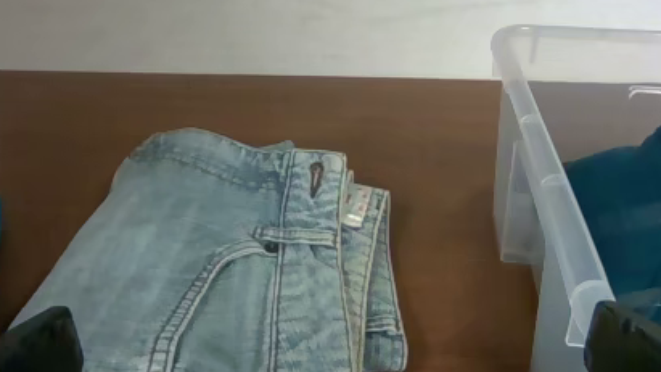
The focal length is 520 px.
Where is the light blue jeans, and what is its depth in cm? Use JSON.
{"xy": [219, 282], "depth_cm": 29.5}
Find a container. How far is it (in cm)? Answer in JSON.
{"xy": [599, 82], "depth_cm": 35.9}
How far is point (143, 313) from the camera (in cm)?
26.9
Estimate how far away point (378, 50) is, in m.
0.62
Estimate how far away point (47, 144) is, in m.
0.50
